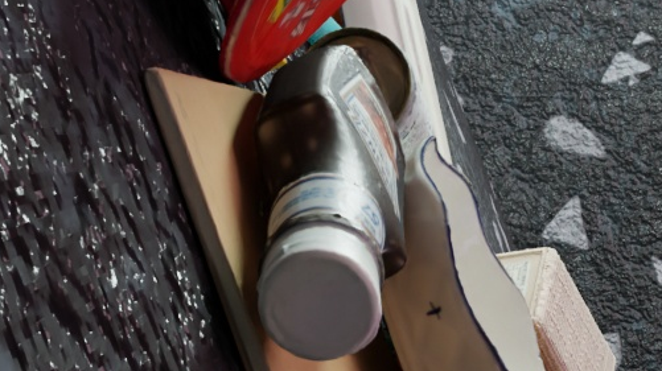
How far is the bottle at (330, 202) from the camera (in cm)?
43.9
